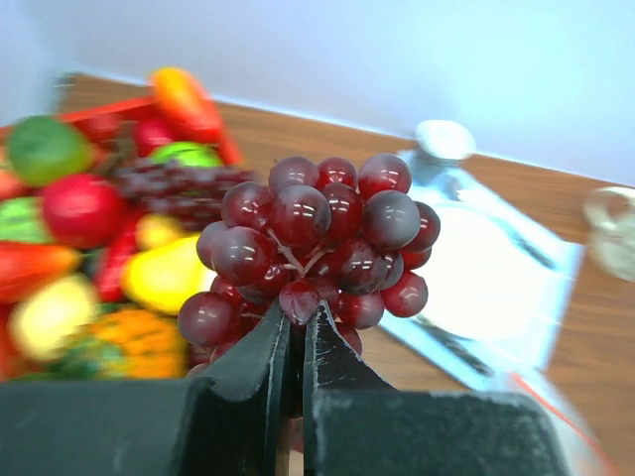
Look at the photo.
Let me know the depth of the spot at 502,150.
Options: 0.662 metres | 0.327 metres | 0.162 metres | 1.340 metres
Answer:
0.662 metres
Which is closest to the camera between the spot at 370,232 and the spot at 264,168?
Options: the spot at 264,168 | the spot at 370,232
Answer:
the spot at 370,232
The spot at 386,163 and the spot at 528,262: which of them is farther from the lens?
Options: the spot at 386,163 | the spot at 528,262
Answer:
the spot at 528,262
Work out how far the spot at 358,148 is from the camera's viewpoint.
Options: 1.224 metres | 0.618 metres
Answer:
0.618 metres
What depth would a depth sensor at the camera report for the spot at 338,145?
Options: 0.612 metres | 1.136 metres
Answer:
0.612 metres
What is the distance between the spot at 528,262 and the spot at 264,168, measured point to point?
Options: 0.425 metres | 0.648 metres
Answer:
0.425 metres
